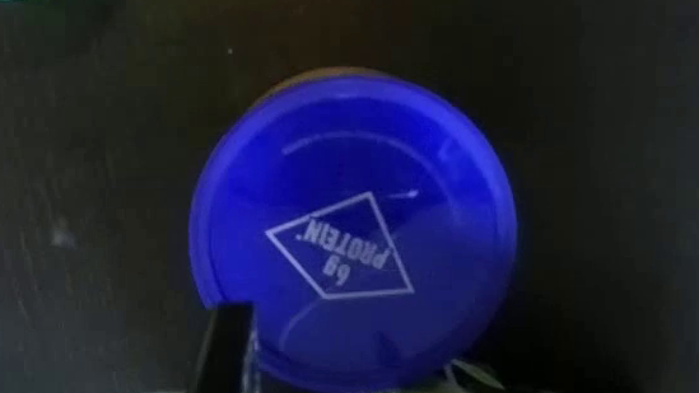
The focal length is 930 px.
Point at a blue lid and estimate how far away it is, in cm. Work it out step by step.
Location: (355, 210)
Edges: (247, 113), (464, 349)
Size in the image = sqrt((464 - 247)^2 + (349 - 113)^2) = 321 px
True size ≈ 8.6 cm
Depth = focal length * true size / size in the image = 930 * 8.6 / 321 = 24.9 cm
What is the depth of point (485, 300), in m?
0.251
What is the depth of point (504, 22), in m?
0.301
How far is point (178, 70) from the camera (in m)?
0.301
